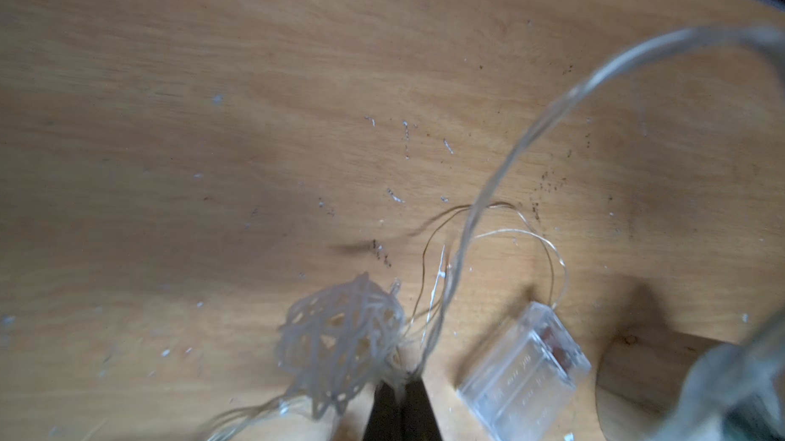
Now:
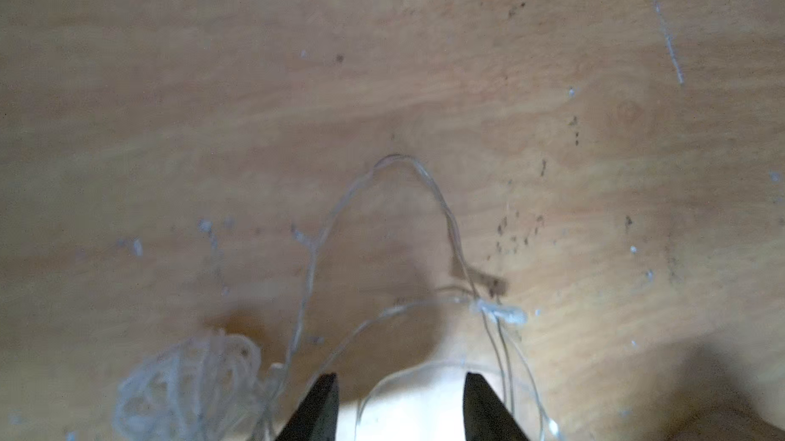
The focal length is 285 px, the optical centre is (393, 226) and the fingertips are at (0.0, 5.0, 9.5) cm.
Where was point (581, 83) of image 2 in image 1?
[594, 117]
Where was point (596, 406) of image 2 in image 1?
[581, 296]
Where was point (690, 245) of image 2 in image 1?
[642, 223]
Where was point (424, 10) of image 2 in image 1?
[523, 58]
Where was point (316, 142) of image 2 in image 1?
[463, 102]
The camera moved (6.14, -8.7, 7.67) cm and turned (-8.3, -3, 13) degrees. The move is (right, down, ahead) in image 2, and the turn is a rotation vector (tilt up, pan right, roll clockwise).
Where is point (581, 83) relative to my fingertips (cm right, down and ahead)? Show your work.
In image 1: (594, 117)
Lens distortion: small
Corrected for the turn = (594, 117) rotated by (8.3, 3, -13) degrees = (597, 10)
Parallax in y = 10 - 83 = -73 px
Pixels from centre = 10 - 226 = -216 px
Depth = (focal length * move down - pixels from centre * move ahead) / parallax = (285 * (-8.7) - (-216) * 7.67) / (-73) = (-2479.5 - (-1656.72)) / (-73) = -822.78 / (-73) = 11.3 cm
Right of the camera ≈ 7.5 cm
Down from the camera ≈ -5.3 cm
From the fingertips = (right, down, depth) - fingertips = (7.5, -5.3, 11.3) - (0.0, 5.0, 9.5) = (7.5, -10.3, 1.8) cm
Between the fingers? no
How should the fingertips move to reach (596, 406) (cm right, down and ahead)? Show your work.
In image 1: (581, 296)
Lens distortion: small
Corrected for the turn = (581, 296) rotated by (8.3, 3, -13) degrees = (607, 209)
Parallax in y = 209 - 406 = -197 px
Pixels from centre = 209 - 226 = -17 px
Depth = (focal length * move down - pixels from centre * move ahead) / parallax = (285 * (-8.7) - (-17) * 7.67) / (-197) = (-2479.5 - (-130.39)) / (-197) = -2349.11 / (-197) = 11.9 cm
Right of the camera ≈ 8.5 cm
Down from the camera ≈ 7.1 cm
From the fingertips = (right, down, depth) - fingertips = (8.5, 7.1, 11.9) - (0.0, 5.0, 9.5) = (8.5, 2.1, 2.4) cm
Between the fingers? no
